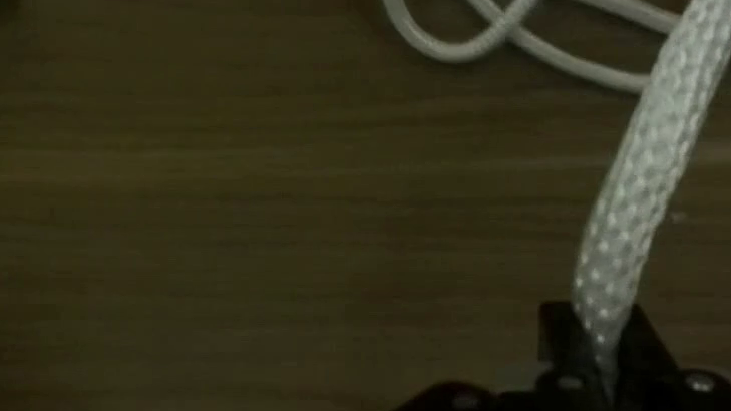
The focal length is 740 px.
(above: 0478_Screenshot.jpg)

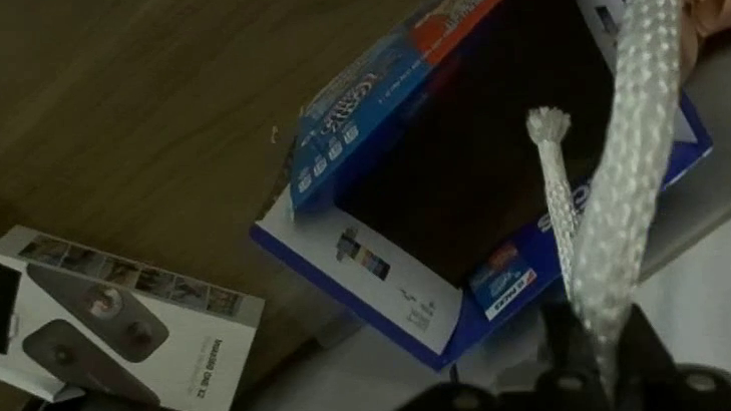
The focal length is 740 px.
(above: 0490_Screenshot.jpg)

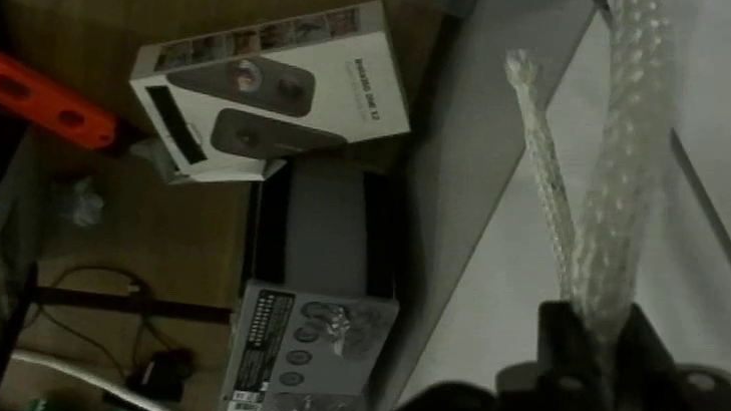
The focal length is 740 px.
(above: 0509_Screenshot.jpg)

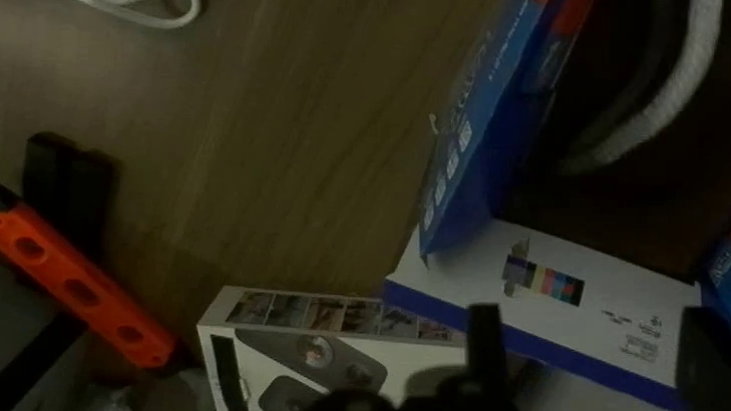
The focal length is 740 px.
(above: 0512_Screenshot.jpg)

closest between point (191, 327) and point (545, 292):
point (545, 292)
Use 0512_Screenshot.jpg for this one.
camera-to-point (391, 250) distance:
0.612 meters
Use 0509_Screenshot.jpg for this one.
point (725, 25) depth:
0.319 meters
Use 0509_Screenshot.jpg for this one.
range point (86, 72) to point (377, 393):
0.440 meters
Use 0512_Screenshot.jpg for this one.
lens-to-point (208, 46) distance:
0.564 meters
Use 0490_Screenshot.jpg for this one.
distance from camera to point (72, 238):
0.721 meters
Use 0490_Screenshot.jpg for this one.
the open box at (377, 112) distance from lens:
0.441 meters
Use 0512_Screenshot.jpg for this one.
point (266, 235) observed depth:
0.634 meters
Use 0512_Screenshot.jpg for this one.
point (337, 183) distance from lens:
0.595 meters
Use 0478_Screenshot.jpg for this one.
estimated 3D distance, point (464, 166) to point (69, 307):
0.169 meters
